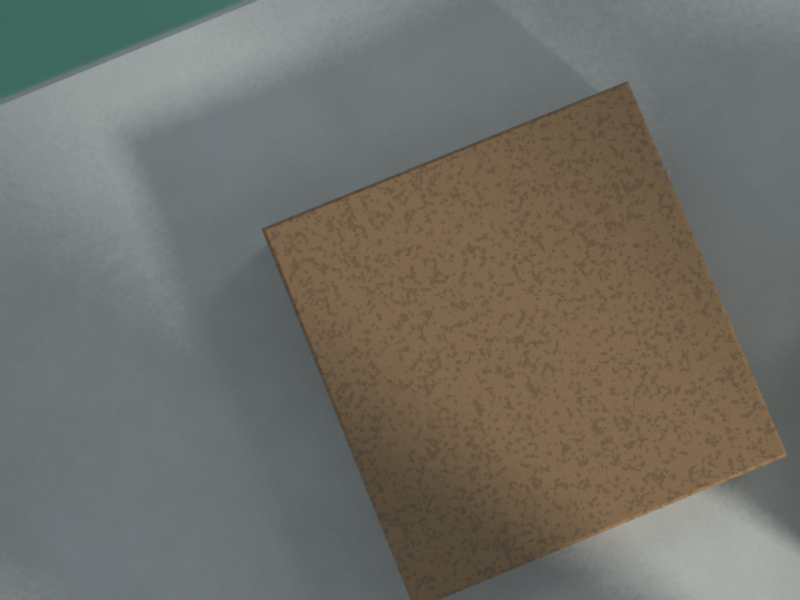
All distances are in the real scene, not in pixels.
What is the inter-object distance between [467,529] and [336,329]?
5.3cm

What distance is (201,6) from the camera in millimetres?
1250

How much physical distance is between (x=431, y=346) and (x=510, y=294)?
21mm

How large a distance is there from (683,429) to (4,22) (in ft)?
3.717

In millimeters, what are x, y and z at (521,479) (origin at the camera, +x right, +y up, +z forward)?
(27, -40, 267)

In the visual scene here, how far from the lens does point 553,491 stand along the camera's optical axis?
26.7 cm

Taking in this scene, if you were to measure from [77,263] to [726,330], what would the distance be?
153 millimetres

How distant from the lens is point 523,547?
266mm

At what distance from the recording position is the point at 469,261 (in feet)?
0.886

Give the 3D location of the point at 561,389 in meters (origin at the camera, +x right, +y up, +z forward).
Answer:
(0.036, -0.020, 0.268)

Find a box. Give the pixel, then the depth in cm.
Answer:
(522,344), 26.9 cm

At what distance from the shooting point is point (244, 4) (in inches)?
11.69

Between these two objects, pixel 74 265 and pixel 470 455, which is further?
pixel 74 265

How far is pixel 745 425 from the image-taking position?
268mm

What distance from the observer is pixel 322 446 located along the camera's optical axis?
0.948ft

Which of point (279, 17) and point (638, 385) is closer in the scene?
point (638, 385)

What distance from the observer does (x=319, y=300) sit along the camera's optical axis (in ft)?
0.884
